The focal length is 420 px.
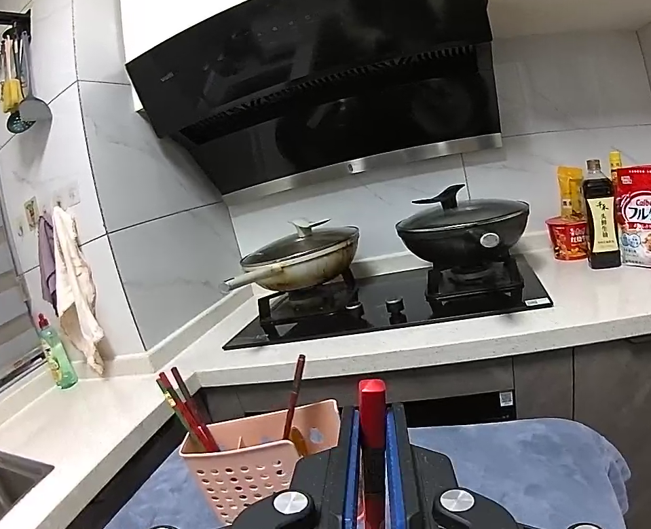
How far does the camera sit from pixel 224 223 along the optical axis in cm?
140.2

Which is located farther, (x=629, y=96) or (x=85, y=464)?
(x=629, y=96)

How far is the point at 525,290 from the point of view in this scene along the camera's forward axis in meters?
0.84

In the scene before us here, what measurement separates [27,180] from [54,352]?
49.2 centimetres

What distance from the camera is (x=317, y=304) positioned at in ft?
3.57

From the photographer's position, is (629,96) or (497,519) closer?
(497,519)

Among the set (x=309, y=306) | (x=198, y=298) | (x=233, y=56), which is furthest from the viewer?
(x=198, y=298)

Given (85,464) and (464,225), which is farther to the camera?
(464,225)

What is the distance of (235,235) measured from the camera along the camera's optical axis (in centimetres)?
146.2

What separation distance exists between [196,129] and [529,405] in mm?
1093

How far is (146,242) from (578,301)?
3.363 ft

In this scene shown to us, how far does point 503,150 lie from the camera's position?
3.732 feet

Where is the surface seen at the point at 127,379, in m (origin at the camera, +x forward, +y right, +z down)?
(0.959, -0.512, 0.275)

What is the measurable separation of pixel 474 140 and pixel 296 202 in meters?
0.59

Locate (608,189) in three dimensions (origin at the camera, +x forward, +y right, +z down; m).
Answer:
(0.820, 0.655, -0.198)

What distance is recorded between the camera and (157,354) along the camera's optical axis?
38.20 inches

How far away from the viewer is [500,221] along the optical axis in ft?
2.68

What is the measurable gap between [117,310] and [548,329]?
950 millimetres

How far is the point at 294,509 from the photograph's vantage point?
0.07m

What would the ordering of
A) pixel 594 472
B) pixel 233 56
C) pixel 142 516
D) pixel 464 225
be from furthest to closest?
pixel 233 56, pixel 464 225, pixel 142 516, pixel 594 472

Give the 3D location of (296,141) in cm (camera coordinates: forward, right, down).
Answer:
(118.5, -8.7, -35.6)

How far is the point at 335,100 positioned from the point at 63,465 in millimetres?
1055

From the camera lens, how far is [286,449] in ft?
1.33
